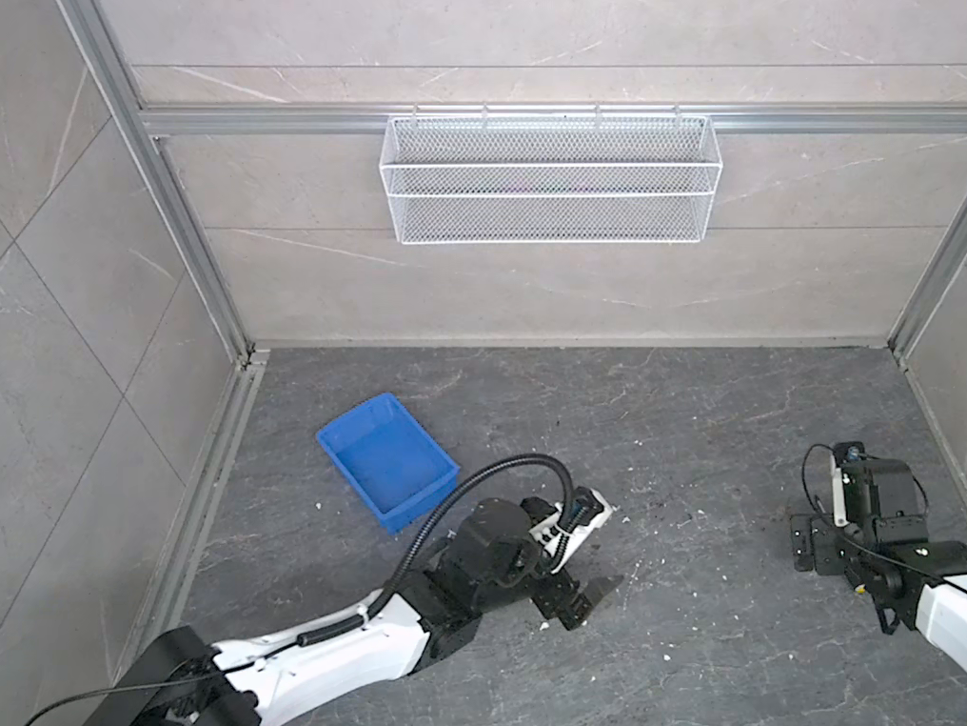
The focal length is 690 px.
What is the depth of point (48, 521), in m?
0.800
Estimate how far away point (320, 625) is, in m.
0.540
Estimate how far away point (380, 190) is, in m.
0.889
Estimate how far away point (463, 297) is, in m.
1.201
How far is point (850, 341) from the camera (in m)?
1.278
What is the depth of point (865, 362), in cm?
123.3
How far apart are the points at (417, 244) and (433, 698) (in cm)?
59.5
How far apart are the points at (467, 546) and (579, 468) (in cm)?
45.0
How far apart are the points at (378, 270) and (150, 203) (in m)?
0.337
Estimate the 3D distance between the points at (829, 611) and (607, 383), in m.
0.489
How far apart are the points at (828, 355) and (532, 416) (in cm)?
54.3
